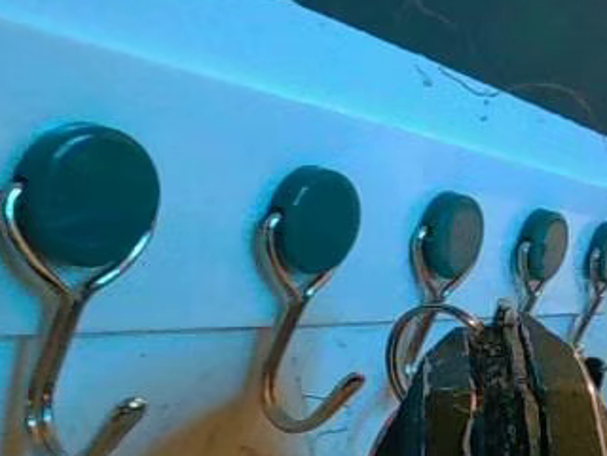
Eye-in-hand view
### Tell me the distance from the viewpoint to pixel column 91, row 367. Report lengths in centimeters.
Approx. 11.1 centimeters.

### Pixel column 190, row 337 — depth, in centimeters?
Approx. 12.2 centimeters.

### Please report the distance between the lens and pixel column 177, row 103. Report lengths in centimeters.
Approx. 11.4 centimeters.

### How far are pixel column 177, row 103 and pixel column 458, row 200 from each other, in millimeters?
Approx. 74 millimeters.

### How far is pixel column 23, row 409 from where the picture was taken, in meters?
Approx. 0.106 meters.

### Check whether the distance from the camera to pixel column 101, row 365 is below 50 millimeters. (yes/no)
No.

